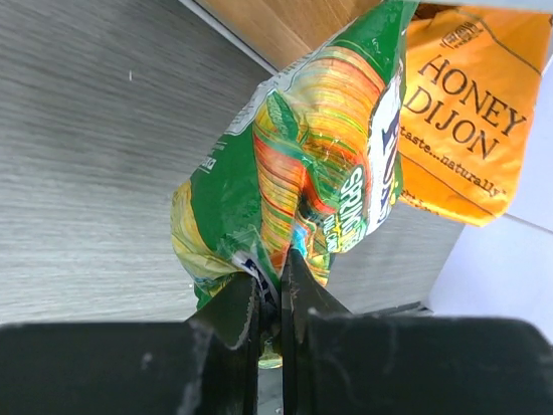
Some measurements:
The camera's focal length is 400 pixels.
Input: quick check: the point at 79,140 or the point at 256,59 closer to cam? Use a full sentence.
Output: Depth-wise, of the point at 79,140 and the point at 256,59, the nearer is the point at 79,140.
Input: What's the distance to the point at 22,57 from the camera position? Use a full sentence.
Output: Seen from the camera, the point at 22,57 lies at a depth of 15.1 centimetres.
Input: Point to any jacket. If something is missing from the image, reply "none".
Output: none
Input: Does the photo show an orange bag?
Output: yes
